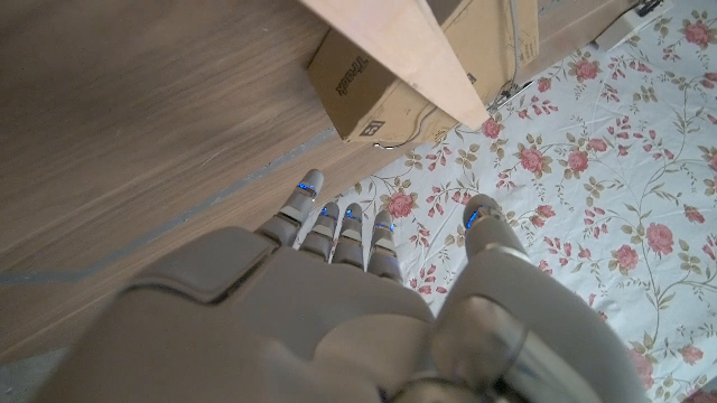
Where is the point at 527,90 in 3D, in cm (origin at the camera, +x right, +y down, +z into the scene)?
(42.6, -26.9, 61.3)

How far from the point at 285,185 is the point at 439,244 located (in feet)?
1.17

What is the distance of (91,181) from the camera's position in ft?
0.59

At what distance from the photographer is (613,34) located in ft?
1.99

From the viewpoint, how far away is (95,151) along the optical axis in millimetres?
160

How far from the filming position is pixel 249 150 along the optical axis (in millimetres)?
248

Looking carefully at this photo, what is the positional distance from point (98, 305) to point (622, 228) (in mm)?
981

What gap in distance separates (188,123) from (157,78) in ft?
0.14

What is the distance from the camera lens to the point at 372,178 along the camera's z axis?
0.57 m

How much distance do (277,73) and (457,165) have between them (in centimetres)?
48.9

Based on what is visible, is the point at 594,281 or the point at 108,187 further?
the point at 594,281

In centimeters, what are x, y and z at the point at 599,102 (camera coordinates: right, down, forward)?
(59.8, -23.8, 60.5)

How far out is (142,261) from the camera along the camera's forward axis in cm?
32.1

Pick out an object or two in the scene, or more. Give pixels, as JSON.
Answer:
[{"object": "box", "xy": [381, 90]}]

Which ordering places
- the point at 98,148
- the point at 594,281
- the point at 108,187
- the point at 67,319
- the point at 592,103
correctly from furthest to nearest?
the point at 592,103 → the point at 594,281 → the point at 67,319 → the point at 108,187 → the point at 98,148

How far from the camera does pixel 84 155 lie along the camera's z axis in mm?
158

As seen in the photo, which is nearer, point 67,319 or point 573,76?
point 67,319

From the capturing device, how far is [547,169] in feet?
1.88
